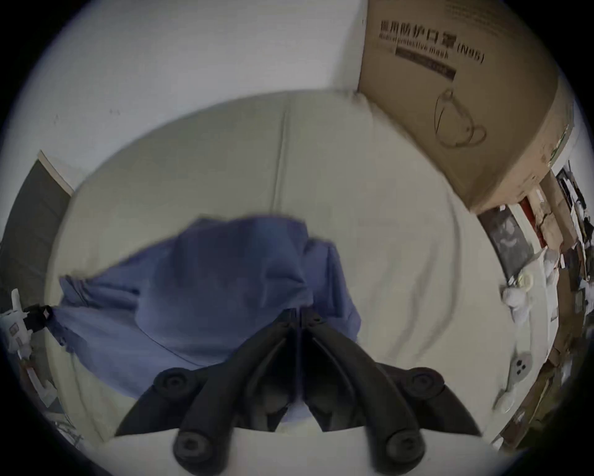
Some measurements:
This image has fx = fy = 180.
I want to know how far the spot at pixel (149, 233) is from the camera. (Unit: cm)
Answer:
21.3 cm
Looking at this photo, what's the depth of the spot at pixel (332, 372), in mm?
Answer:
62 mm
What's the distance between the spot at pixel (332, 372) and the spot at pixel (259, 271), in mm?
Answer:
118 mm
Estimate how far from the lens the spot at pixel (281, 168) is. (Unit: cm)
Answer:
25.6 cm
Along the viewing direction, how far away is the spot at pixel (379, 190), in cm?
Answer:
23.6 cm
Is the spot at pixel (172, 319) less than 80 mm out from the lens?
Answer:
No
